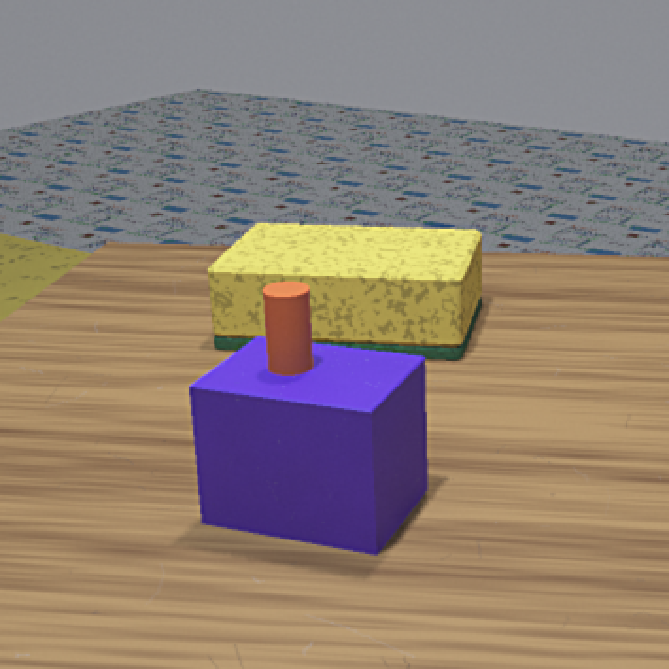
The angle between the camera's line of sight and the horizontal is 21°.
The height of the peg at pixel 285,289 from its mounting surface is 2.6 cm.
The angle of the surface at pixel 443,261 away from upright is 90°.
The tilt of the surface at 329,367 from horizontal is 0°.
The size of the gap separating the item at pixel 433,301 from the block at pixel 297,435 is 10.3 cm.
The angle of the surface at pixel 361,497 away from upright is 0°.
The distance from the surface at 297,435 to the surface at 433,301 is 15.5 cm.
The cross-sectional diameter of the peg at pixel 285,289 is 1.4 cm.
